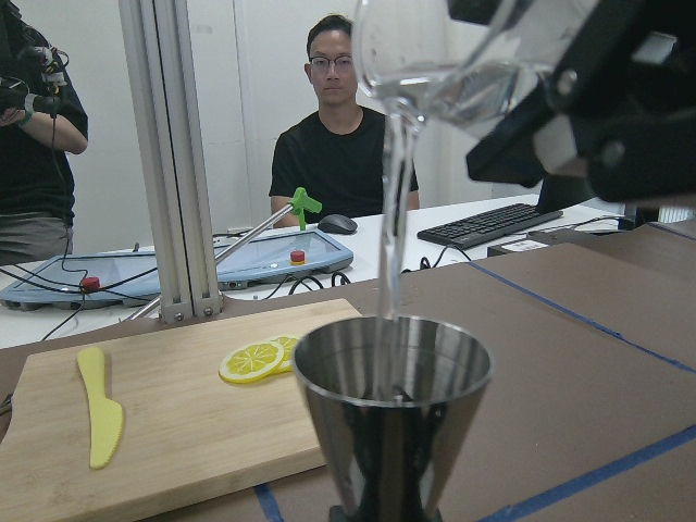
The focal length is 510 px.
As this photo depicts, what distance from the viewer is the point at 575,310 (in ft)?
1.961

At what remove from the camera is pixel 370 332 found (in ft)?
0.470

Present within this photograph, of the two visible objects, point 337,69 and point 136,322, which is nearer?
point 136,322

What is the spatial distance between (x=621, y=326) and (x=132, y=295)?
73.7 centimetres

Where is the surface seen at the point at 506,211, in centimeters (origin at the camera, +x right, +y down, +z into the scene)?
(43.1, -14.3, 138.5)

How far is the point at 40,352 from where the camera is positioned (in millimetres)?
518

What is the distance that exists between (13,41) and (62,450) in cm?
92.5

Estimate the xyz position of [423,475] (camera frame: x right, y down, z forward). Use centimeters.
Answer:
(1.6, 4.7, 11.1)

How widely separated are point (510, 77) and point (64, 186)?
157.0cm

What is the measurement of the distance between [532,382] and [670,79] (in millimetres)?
409

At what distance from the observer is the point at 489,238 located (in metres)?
1.201

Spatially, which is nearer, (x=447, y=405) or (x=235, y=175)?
(x=447, y=405)

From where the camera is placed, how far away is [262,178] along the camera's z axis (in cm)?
255.2

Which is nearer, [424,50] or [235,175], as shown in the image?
[424,50]

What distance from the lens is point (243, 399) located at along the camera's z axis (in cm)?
40.9

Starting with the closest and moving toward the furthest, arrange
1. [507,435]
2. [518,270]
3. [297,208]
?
[507,435]
[518,270]
[297,208]

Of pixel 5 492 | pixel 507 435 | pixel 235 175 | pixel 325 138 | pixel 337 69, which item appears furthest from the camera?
pixel 235 175

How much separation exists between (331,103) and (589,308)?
119.3cm

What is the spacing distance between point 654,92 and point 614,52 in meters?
0.012

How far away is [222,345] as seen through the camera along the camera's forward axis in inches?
19.44

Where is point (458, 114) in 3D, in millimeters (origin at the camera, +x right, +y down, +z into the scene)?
(26, -35, 118)

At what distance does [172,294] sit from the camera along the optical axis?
1.840ft

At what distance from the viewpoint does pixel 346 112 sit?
63.65 inches
